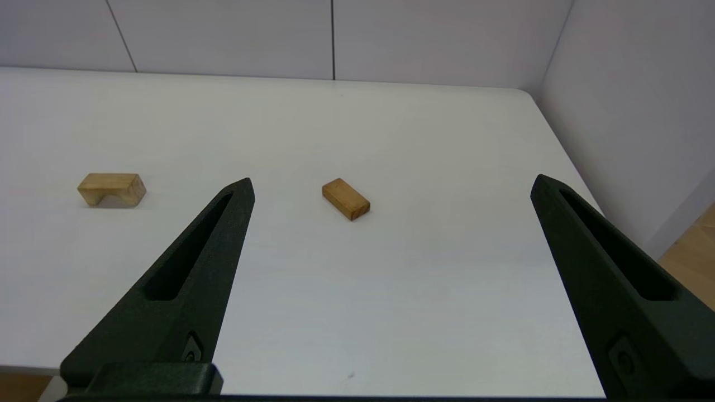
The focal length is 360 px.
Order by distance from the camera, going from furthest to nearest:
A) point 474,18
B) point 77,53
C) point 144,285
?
point 77,53, point 474,18, point 144,285

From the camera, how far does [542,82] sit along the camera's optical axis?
70.1 centimetres

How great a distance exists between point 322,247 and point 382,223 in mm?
78

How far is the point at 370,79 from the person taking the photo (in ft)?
2.357

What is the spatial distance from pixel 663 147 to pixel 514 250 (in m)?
0.198

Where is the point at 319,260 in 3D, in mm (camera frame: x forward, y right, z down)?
(381, -43, 58)

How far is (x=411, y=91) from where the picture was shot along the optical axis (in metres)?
0.691

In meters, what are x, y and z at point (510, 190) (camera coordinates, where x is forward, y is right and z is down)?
(0.472, 0.199, -0.019)

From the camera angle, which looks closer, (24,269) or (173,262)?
(173,262)

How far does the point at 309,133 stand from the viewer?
1.884 ft

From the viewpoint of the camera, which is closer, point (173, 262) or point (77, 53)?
point (173, 262)

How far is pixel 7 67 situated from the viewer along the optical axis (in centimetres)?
74.9

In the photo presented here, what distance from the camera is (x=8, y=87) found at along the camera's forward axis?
678 millimetres

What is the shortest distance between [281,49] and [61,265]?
50.2 centimetres

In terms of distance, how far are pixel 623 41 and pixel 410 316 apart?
45.7cm

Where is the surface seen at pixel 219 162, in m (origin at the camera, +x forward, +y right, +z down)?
(0.511, -0.199, -0.061)

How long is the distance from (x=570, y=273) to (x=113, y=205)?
0.497 metres

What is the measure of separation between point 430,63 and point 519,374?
0.569 m

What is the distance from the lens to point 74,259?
0.376 meters

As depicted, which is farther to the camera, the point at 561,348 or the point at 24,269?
the point at 24,269

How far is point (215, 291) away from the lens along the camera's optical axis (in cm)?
9.0

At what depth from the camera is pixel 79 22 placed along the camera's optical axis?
2.200 feet

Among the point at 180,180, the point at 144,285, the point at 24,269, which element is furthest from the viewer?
the point at 180,180
